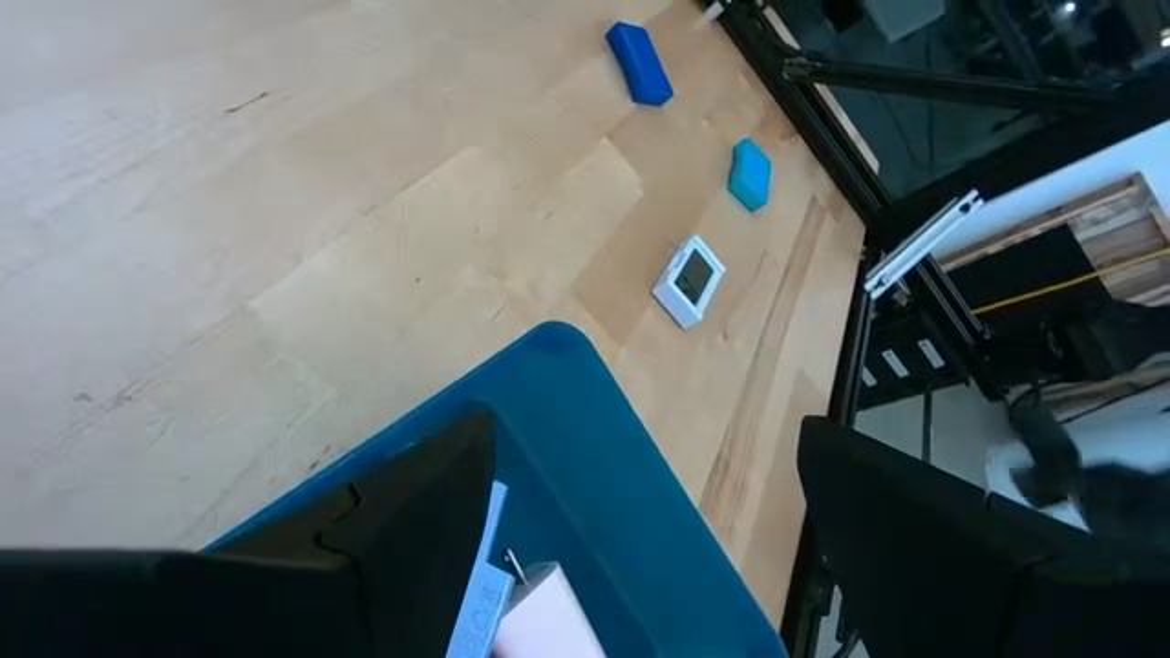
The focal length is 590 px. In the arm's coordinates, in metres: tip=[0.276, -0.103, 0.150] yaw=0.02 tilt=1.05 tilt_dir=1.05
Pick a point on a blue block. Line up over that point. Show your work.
Blue block: pixel (627, 37)
Spot straight below the gripper: (326, 542)
Gap right in the picture ≈ 0.139 m
Gap up in the picture ≈ 0.380 m
Picture right, in the arm's axes = (cos(yaw), sin(yaw)) = (cos(0.02), sin(0.02)) = (1.000, 0.020)
Picture up, in the arm's axes = (-sin(yaw), cos(yaw)) = (-0.020, 1.000)
Move = gap right × picture right + gap up × picture up = 0.139 × (1.000, 0.020) + 0.380 × (-0.020, 1.000) = (0.131, 0.383) m
Goal = tip + move = (0.276, -0.103) + (0.131, 0.383) = (0.407, 0.280) m
Length of the move = √(0.131² + 0.383²) = 0.405 m
Lined up already (within 0.02 m)? 0.405 ≥ 0.02, so no
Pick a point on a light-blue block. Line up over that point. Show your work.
Light-blue block: pixel (750, 181)
Spot straight below the gripper: (326, 542)
Gap right in the picture ≈ 0.282 m
Gap up in the picture ≈ 0.321 m
Picture right, in the arm's axes = (cos(yaw), sin(yaw)) = (cos(0.02), sin(0.02)) = (1.000, 0.020)
Picture up, in the arm's axes = (-sin(yaw), cos(yaw)) = (-0.020, 1.000)
Move = gap right × picture right + gap up × picture up = 0.282 × (1.000, 0.020) + 0.321 × (-0.020, 1.000) = (0.276, 0.327) m
Goal = tip + move = (0.276, -0.103) + (0.276, 0.327) = (0.552, 0.224) m
Length of the move = √(0.276² + 0.327²) = 0.428 m
Lined up already (within 0.02 m)? 0.428 ≥ 0.02, so no
